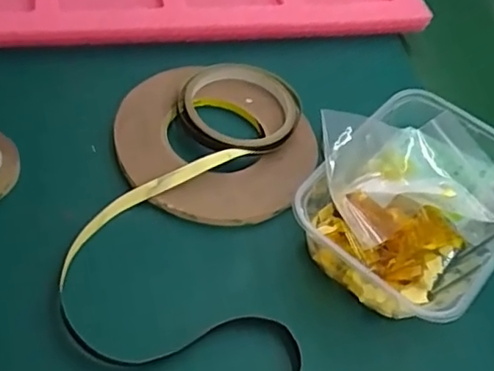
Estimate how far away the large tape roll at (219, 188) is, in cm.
43.7
